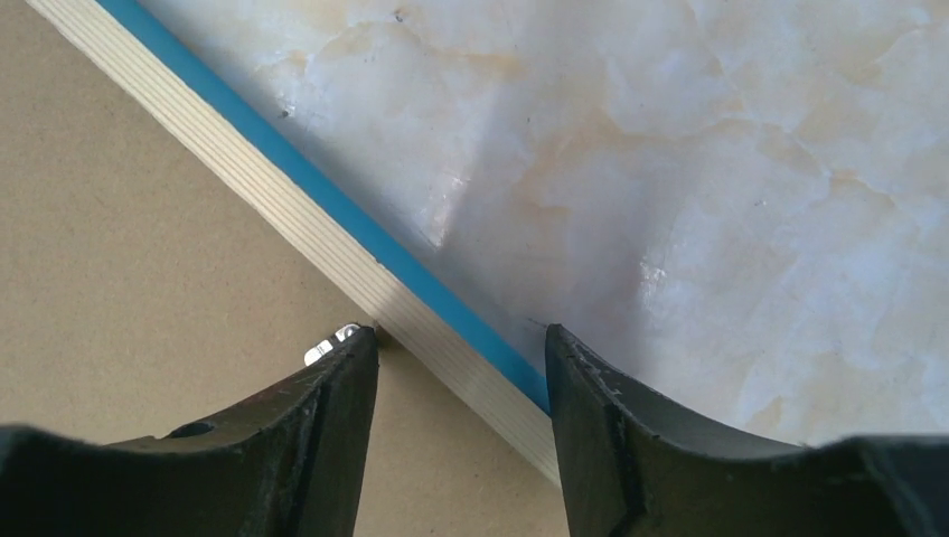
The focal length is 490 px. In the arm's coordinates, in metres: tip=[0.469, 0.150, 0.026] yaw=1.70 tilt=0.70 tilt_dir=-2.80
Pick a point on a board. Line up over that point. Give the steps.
Board: at (144, 246)
Going straight down, the gripper lands at: (462, 338)
Gap right in the picture ≈ -0.110 m
Gap up in the picture ≈ 0.025 m
Picture right, in the arm's axes = (cos(yaw), sin(yaw)) = (cos(1.70), sin(1.70)) = (-0.129, 0.992)
Picture up, in the arm's axes = (-sin(yaw), cos(yaw)) = (-0.992, -0.129)
Move = gap right · picture right + gap up · picture up = -0.110 · (-0.129, 0.992) + 0.025 · (-0.992, -0.129) = (-0.011, -0.112) m
Target = tip + move = (0.469, 0.150) + (-0.011, -0.112) = (0.458, 0.038) m
Length of the move = √((-0.011)² + (-0.112)²) = 0.113 m
Lined up already (within 0.02 m)? 0.113 ≥ 0.02, so no
